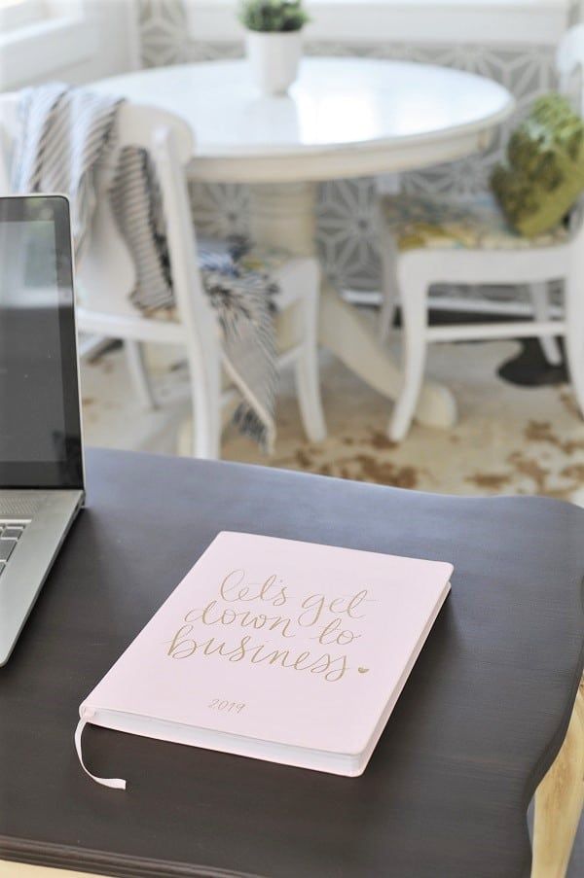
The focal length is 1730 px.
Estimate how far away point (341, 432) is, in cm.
421.8
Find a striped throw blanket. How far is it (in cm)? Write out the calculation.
Location: (137, 211)
Edges: (26, 91), (274, 433)
Apparent size = sqrt((274 - 26)^2 + (433 - 91)^2) = 422 px
Real size ≈ 86.5 cm
Distance = focal length * real size / apparent size = 1730 * 86.5 / 422 = 354.6 cm
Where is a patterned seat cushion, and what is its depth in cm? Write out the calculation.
Location: (456, 224)
Edges: (384, 214), (565, 237)
Apparent size = sqrt((565 - 384)^2 + (237 - 214)^2) = 182 px
Real size ≈ 43.3 cm
Distance = focal length * real size / apparent size = 1730 * 43.3 / 182 = 411.6 cm
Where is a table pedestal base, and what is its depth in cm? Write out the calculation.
Location: (335, 313)
Edges: (257, 185), (432, 426)
Apparent size = sqrt((432 - 257)^2 + (426 - 185)^2) = 298 px
Real size ≈ 72.9 cm
Distance = focal length * real size / apparent size = 1730 * 72.9 / 298 = 423.2 cm
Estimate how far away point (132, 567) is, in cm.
235.1
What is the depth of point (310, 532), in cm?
238.9
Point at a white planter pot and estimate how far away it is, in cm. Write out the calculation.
Location: (273, 59)
Edges: (273, 93), (274, 33)
Apparent size = sqrt((274 - 273)^2 + (93 - 33)^2) = 60 px
Real size ≈ 14.2 cm
Distance = focal length * real size / apparent size = 1730 * 14.2 / 60 = 409.4 cm
